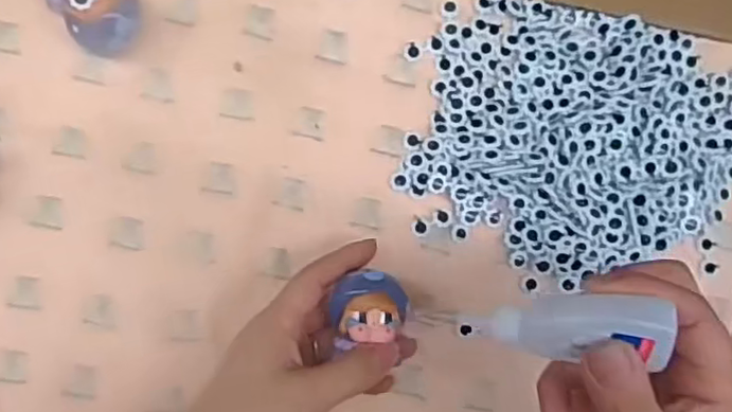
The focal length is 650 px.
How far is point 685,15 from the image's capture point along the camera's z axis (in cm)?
44.3

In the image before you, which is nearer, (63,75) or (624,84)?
(63,75)

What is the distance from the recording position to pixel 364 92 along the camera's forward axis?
15.68 inches

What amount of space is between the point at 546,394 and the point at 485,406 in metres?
0.11

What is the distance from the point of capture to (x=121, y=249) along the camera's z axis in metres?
0.35

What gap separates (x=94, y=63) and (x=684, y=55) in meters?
0.35

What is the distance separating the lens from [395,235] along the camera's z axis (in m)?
0.39

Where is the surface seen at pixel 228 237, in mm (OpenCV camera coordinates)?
(-80, 19, 365)

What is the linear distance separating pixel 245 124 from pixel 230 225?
0.06m

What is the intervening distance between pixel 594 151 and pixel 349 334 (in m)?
0.19

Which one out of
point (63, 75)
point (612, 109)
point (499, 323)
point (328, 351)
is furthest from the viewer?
point (612, 109)

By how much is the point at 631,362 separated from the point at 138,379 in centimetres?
24.2

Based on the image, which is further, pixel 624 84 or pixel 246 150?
pixel 624 84

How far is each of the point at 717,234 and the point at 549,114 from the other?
0.421 ft

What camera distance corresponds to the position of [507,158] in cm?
39.5

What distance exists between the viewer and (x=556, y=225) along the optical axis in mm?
394

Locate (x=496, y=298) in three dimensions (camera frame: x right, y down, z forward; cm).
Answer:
(7.5, 5.6, 39.6)

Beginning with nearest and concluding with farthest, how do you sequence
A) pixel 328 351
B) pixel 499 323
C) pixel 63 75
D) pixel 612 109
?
pixel 499 323, pixel 328 351, pixel 63 75, pixel 612 109

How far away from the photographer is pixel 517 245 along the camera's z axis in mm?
398

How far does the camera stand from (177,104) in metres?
0.37

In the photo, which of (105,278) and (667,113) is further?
(667,113)

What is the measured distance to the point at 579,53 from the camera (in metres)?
0.42

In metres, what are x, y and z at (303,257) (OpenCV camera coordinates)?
(-0.037, 0.031, 0.372)
